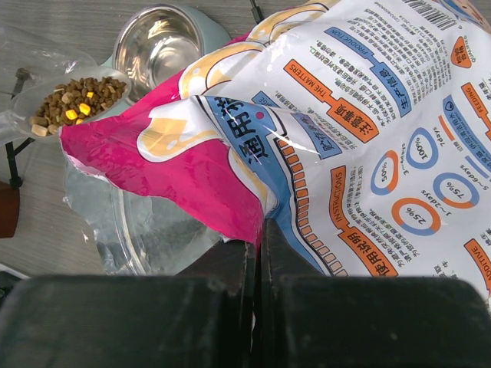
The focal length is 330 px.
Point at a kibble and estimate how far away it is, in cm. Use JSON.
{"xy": [81, 99], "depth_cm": 33.8}
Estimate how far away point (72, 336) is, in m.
0.031
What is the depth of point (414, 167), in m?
0.181
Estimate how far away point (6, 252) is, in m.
0.594
